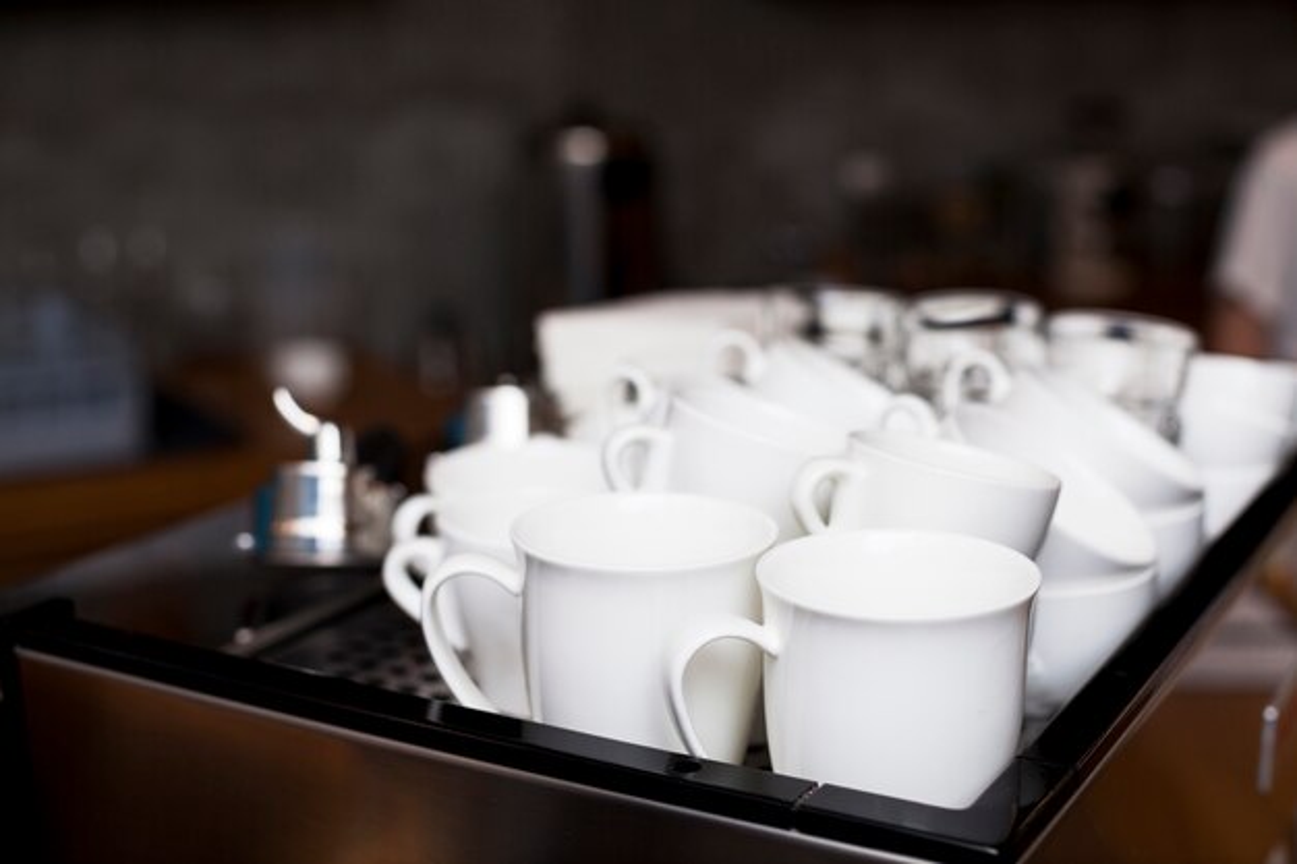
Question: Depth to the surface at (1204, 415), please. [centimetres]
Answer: 101.3

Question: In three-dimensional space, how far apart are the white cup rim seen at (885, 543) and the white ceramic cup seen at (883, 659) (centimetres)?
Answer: 8.3

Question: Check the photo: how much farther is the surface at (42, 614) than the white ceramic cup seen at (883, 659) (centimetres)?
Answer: 14.5

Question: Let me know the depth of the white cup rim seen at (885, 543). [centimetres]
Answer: 79.6

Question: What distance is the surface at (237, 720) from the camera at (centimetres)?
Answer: 78.9

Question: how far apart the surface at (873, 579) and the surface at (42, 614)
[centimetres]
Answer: 30.6

